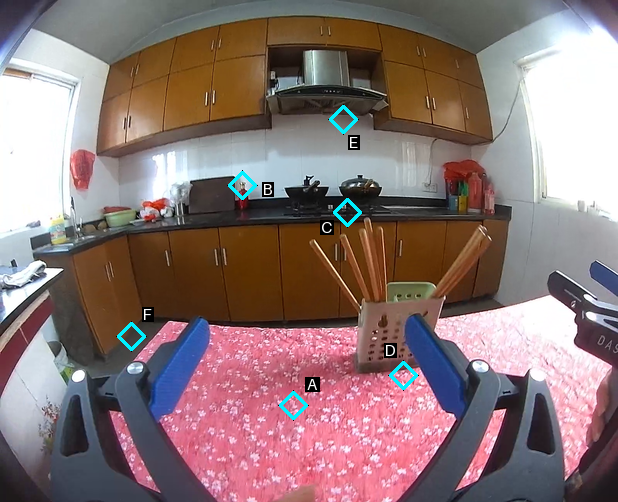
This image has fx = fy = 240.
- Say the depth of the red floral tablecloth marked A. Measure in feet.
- 1.0 feet
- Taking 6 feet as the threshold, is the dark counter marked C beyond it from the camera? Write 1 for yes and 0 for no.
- 0
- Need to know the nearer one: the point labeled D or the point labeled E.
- the point labeled D
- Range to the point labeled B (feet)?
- 5.9 feet
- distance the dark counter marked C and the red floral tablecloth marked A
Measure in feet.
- 4.2 feet
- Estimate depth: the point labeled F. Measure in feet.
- 4.1 feet
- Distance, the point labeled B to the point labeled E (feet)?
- 3.3 feet
